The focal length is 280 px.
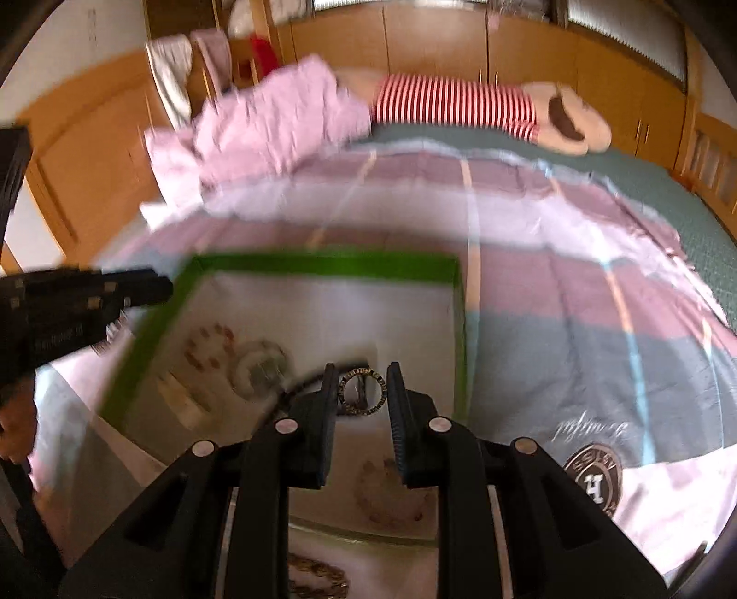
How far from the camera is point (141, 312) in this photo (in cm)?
29.6

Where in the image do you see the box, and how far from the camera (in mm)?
[322, 262], 242 mm

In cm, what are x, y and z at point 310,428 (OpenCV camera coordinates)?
(-1.7, 4.0, 8.1)

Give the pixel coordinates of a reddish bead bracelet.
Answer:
(210, 346)

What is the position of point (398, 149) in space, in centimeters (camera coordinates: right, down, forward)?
(7.3, -32.8, 55.4)

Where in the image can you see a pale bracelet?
(260, 368)

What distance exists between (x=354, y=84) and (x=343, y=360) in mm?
854

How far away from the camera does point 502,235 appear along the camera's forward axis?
0.337 meters

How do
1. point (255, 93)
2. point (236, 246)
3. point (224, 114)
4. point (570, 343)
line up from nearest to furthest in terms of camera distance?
point (570, 343) < point (236, 246) < point (224, 114) < point (255, 93)

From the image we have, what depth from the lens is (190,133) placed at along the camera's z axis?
1.678ft

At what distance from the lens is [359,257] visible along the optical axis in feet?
0.759

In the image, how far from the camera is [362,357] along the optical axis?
0.242 metres

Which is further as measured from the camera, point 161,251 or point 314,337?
point 161,251

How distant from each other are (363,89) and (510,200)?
62.3 cm

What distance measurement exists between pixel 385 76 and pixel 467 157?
1.639 feet

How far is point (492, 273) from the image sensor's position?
0.293m

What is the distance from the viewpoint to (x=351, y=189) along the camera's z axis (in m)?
0.460

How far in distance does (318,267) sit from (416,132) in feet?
2.057

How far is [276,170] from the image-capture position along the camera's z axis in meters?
0.537

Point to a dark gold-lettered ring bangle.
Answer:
(363, 392)

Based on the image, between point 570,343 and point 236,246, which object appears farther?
point 236,246
